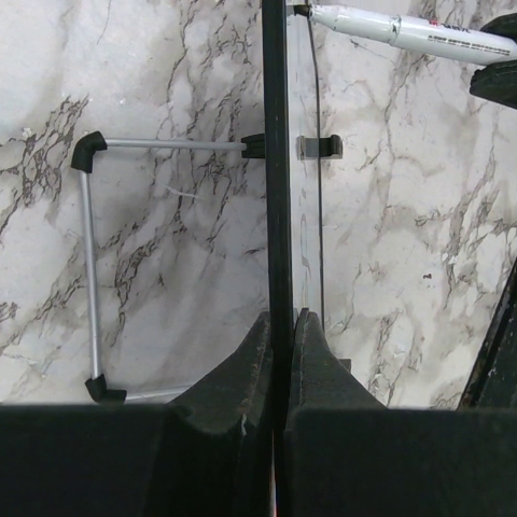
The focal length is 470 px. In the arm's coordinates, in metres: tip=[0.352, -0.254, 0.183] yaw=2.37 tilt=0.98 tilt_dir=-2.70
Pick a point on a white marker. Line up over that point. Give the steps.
White marker: at (406, 32)
Where the gripper would land: (178, 299)
Offset right in the picture ≈ 0.033 m
Offset up in the picture ≈ 0.092 m
Picture right, in the arm's axes = (cos(yaw), sin(yaw)) = (cos(2.37), sin(2.37)) = (-0.717, 0.697)
Picture up, in the arm's axes = (-sin(yaw), cos(yaw)) = (-0.697, -0.717)
Move = offset right × picture right + offset up × picture up = 0.033 × (-0.717, 0.697) + 0.092 × (-0.697, -0.717) = (-0.088, -0.043) m
Goal = tip + move = (0.352, -0.254) + (-0.088, -0.043) = (0.264, -0.297) m
Distance to move = √((-0.088)² + (-0.043)²) = 0.098 m
Lined up already (within 0.02 m)? 0.098 ≥ 0.02, so no
